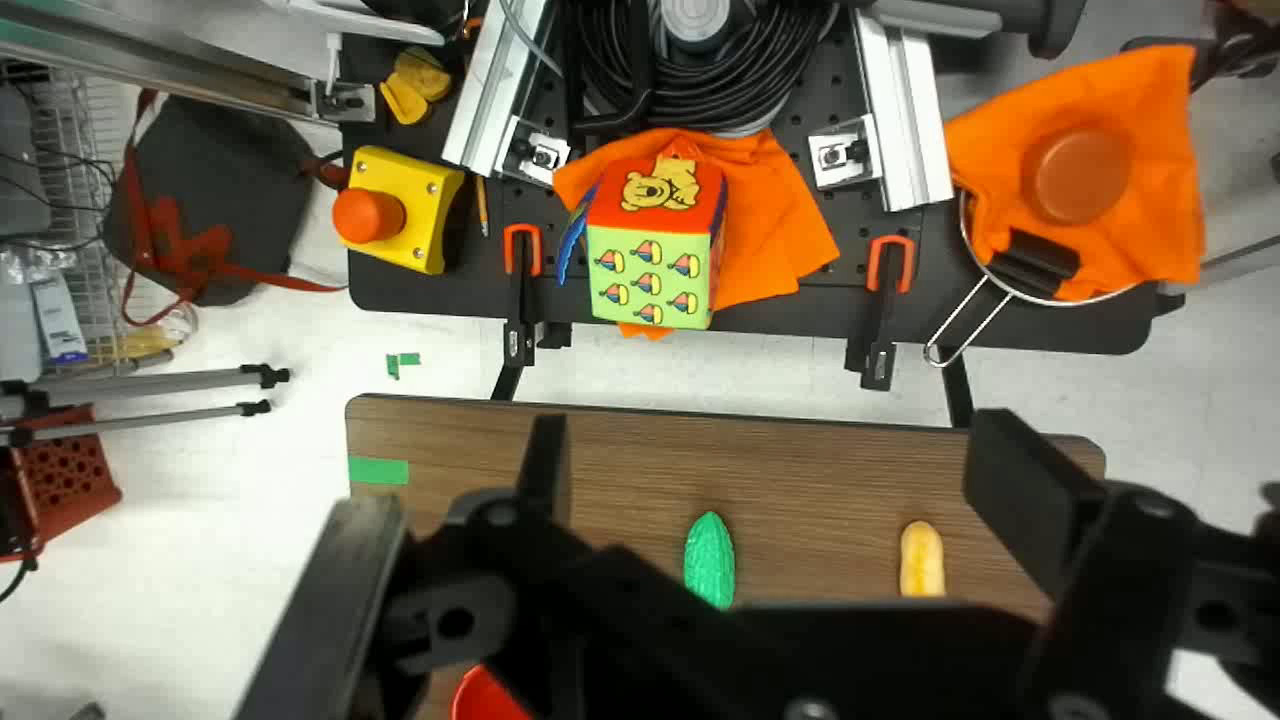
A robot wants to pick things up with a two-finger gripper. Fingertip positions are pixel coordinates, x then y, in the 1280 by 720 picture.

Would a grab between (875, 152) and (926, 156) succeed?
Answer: No

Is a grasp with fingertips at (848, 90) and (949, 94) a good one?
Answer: Yes

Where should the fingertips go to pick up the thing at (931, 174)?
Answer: [[837, 143], [966, 165]]

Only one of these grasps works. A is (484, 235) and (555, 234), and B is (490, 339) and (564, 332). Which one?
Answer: B

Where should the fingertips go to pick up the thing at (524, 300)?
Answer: [[506, 290], [548, 292]]

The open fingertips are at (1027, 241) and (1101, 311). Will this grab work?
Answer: No

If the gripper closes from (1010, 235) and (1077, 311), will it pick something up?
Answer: No

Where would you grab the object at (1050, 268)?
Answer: [[1055, 315], [1081, 241]]

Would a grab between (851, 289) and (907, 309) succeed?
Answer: Yes

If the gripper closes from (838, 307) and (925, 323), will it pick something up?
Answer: Yes

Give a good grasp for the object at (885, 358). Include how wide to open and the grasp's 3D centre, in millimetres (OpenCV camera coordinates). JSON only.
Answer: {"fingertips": [[854, 304], [906, 309]], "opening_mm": 36, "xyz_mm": [172, -39, 527]}

